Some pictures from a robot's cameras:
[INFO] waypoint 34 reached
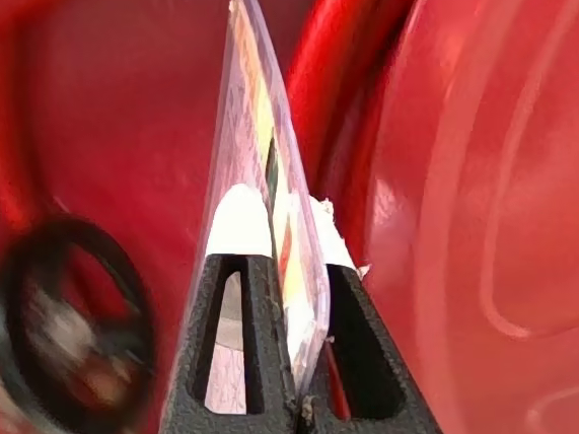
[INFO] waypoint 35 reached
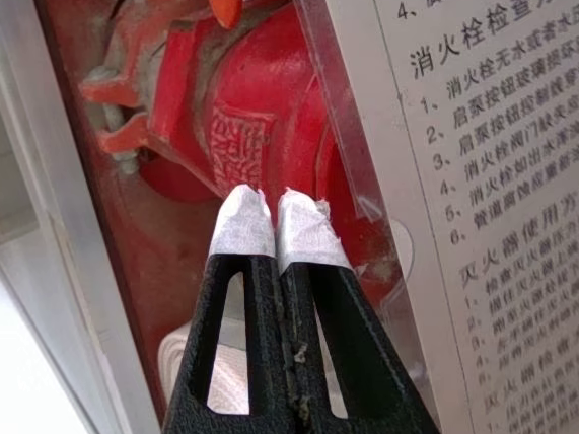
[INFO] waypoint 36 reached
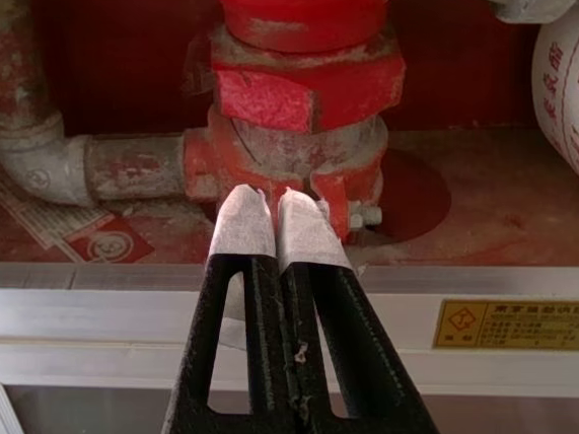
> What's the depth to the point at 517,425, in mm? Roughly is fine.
374
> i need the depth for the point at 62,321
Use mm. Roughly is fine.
324
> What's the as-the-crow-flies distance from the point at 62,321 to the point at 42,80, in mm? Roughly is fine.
127
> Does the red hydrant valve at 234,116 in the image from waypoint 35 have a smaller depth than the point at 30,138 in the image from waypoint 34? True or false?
True
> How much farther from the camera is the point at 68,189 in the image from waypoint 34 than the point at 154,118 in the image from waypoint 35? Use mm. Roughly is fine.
70
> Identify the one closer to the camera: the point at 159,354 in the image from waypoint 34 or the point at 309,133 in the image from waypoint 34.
point at 309,133 in the image from waypoint 34
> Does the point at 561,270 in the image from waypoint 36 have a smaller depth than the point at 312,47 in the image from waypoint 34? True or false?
False
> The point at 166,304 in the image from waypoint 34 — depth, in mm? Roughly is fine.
374
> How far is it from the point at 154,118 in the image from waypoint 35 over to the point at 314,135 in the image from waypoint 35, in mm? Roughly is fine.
126
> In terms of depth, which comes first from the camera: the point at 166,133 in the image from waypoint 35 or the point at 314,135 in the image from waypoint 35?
point at 314,135 in the image from waypoint 35
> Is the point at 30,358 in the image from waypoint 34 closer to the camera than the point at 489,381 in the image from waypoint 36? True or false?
True
